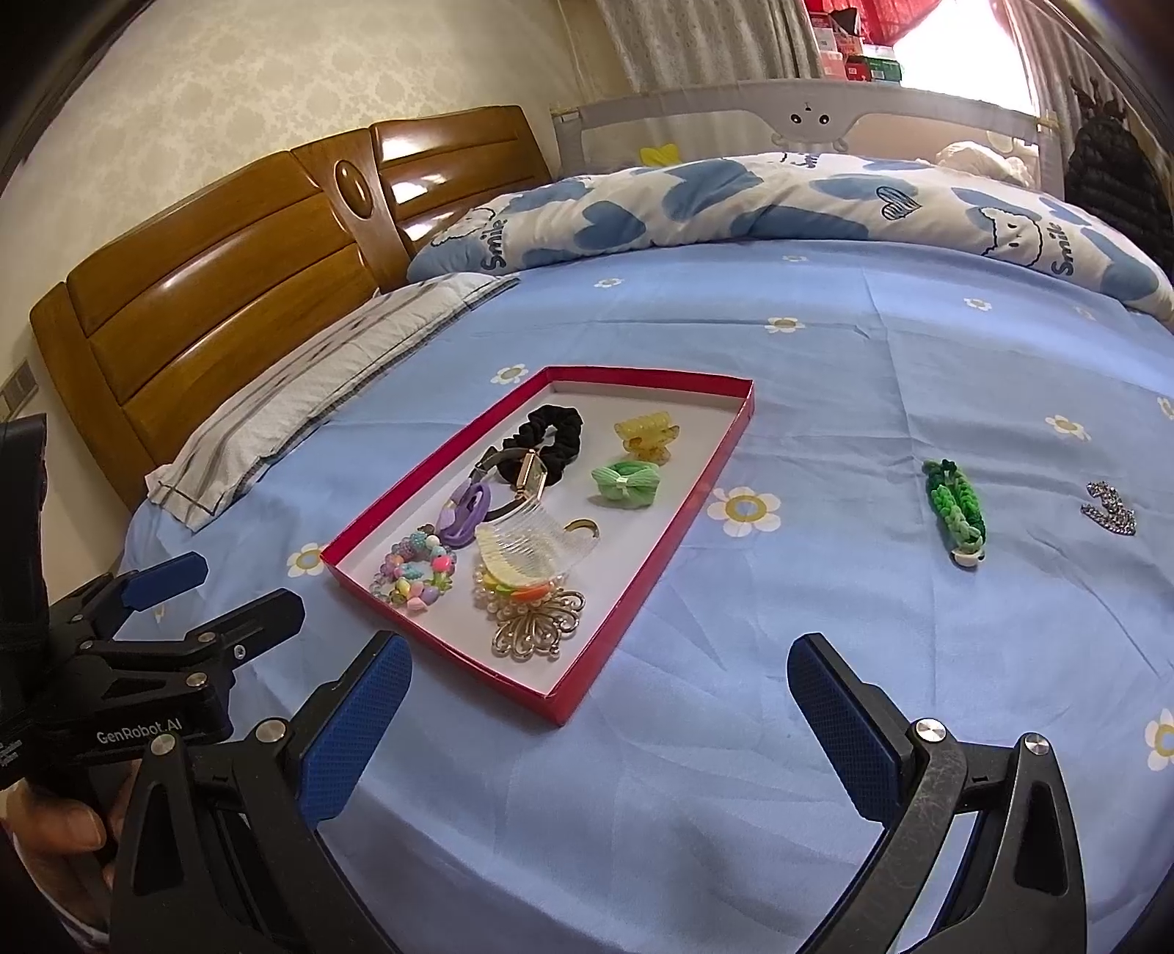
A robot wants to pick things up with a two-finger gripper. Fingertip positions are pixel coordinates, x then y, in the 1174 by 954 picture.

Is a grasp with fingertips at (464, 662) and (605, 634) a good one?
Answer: No

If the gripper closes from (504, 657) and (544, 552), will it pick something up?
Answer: No

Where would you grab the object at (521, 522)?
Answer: [[462, 609], [580, 588]]

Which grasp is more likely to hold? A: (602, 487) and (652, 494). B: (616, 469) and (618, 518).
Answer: B

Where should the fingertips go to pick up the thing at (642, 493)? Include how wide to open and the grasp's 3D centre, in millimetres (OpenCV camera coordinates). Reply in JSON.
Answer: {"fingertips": [[577, 486], [679, 495]], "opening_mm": 70, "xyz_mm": [19, -8, 290]}

